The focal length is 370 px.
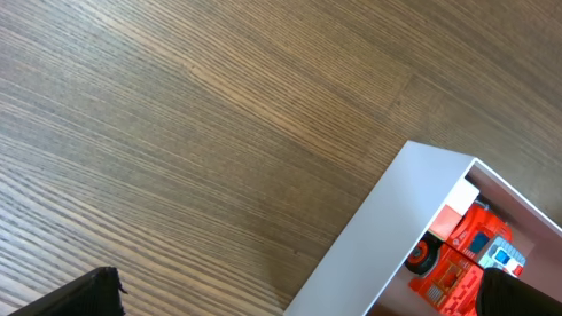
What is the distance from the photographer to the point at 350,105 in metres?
0.31

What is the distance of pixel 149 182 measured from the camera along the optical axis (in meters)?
0.29

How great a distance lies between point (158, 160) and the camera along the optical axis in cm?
29.1

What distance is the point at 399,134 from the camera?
319 millimetres

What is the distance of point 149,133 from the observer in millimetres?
286

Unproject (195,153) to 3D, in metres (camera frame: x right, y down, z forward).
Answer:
(-0.066, -0.003, 0.294)

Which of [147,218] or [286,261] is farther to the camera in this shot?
[286,261]

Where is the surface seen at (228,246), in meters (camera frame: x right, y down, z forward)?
(-0.042, 0.073, 0.311)

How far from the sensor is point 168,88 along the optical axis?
0.929ft

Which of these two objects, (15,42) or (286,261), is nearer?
(15,42)

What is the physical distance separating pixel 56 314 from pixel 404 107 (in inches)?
11.56

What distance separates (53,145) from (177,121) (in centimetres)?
8.9

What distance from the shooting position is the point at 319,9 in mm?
291

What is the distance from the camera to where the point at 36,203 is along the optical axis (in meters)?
0.28

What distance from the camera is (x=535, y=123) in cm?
33.9

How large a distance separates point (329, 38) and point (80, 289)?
0.26m

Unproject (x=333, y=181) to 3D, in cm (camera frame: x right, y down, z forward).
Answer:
(4.5, 2.0, 31.6)

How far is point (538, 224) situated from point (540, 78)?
5.70 inches

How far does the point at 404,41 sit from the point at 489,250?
0.18 metres

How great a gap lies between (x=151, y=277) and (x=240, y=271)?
2.77 inches
